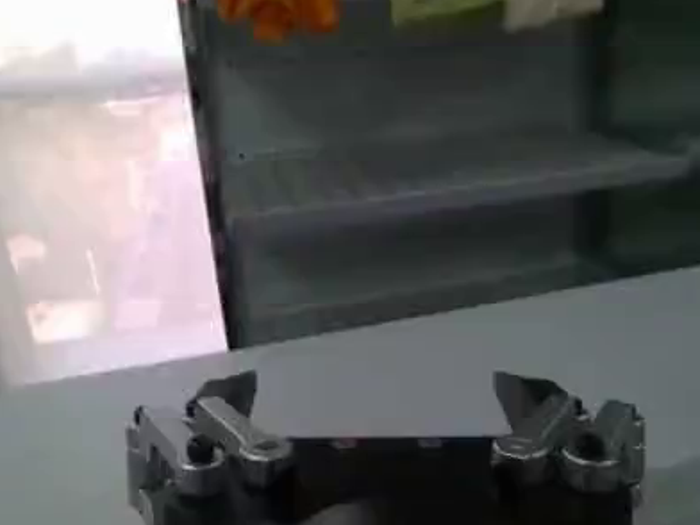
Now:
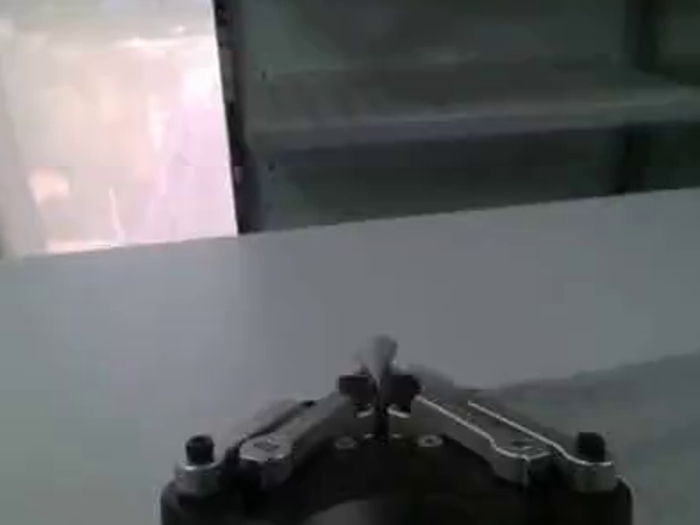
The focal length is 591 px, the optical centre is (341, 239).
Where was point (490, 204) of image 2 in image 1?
[465, 265]
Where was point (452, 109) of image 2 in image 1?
[422, 186]
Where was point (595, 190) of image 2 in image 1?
[565, 245]
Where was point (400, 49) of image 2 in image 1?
[370, 124]
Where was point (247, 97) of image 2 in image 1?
[226, 182]
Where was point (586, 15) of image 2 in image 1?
[542, 84]
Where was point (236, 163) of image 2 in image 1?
[219, 253]
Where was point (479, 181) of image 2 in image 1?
[453, 244]
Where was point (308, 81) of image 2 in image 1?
[283, 160]
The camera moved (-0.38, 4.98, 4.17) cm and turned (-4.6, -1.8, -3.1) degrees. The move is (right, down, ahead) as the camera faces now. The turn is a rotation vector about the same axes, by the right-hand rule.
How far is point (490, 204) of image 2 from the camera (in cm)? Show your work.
Match in image 1: (465, 265)
Lens distortion: small
Corrected for the turn = (465, 265) rotated by (4.6, 1.8, 3.1) degrees = (484, 225)
Disparity in y = 225 − 204 = 21 px
Pixels from centre = 225 − 239 = -14 px
Depth = (focal length × move down − pixels from centre × move ahead) ÷ disparity = (591 × 4.98 − (-14) × 4.17) ÷ 21 = (2943.18 − (-58.38)) ÷ 21 = 3001.56 ÷ 21 = 142.9 cm
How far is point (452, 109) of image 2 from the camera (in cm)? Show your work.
Match in image 1: (422, 186)
Lens distortion: small
Corrected for the turn = (422, 186) rotated by (4.6, 1.8, 3.1) degrees = (446, 142)
Disparity in y = 142 − 109 = 33 px
Pixels from centre = 142 − 239 = -97 px
Depth = (focal length × move down − pixels from centre × move ahead) ÷ disparity = (591 × 4.98 − (-97) × 4.17) ÷ 33 = (2943.18 − (-404.49)) ÷ 33 = 3347.67 ÷ 33 = 101.4 cm
